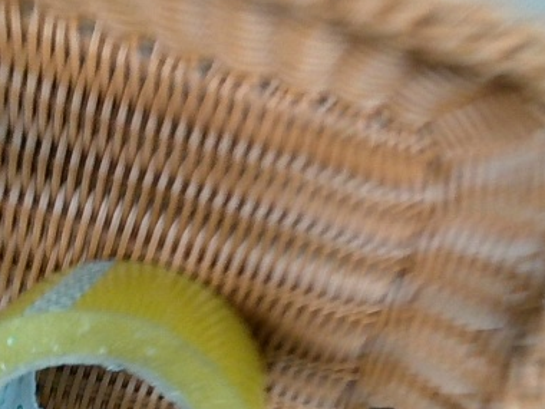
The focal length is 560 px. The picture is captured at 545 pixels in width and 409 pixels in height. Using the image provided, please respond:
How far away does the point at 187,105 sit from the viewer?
0.196m

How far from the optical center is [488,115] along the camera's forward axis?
165 millimetres

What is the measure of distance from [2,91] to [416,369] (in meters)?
0.172

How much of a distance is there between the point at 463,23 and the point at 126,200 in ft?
0.426

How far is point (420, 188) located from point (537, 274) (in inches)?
2.25

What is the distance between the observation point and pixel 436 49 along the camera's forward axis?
13.1 cm

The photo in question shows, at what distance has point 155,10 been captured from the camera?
6.55 inches

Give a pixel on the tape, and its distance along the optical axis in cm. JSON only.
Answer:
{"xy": [124, 340], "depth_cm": 15.8}

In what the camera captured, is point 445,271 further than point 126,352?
Yes

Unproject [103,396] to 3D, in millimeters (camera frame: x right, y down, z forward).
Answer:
(-69, 79, 224)

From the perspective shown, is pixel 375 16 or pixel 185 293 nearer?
pixel 375 16

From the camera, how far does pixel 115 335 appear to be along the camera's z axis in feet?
0.517

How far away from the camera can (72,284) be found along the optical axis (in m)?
0.181

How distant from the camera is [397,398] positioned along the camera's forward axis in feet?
0.621

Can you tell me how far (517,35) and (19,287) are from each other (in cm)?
18.9

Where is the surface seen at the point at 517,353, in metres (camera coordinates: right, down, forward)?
(0.067, 0.041, 0.149)

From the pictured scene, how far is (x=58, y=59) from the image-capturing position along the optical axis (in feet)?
0.632

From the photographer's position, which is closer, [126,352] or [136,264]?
[126,352]
